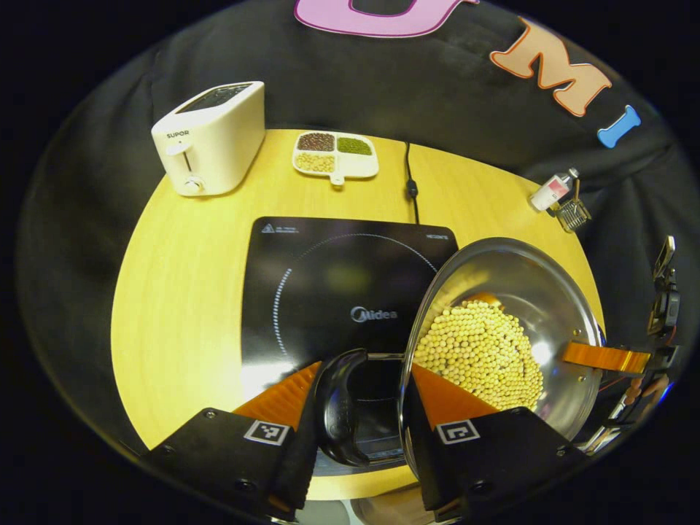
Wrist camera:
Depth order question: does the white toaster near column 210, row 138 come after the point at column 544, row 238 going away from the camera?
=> no
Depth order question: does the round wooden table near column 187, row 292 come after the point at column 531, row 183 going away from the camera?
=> no
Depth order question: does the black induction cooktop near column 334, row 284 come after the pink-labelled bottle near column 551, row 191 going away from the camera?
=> no
